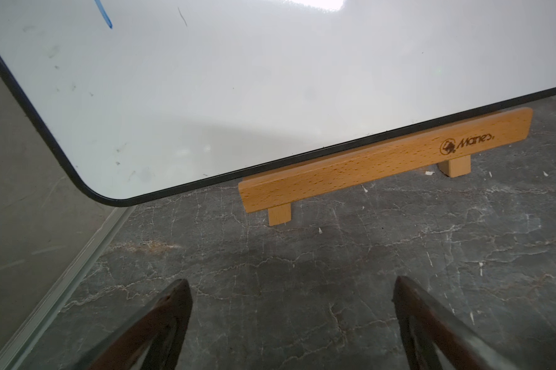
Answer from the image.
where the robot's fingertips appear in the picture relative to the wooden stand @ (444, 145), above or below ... Below.
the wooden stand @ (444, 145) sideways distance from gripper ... 98 mm right.
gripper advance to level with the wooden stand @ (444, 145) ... 65 mm.
